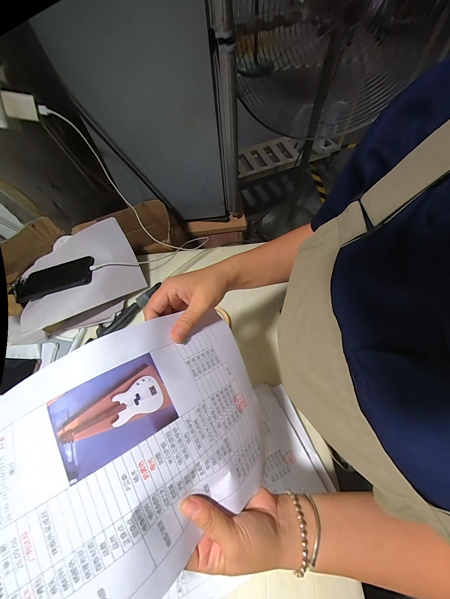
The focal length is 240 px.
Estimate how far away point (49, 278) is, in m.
0.533
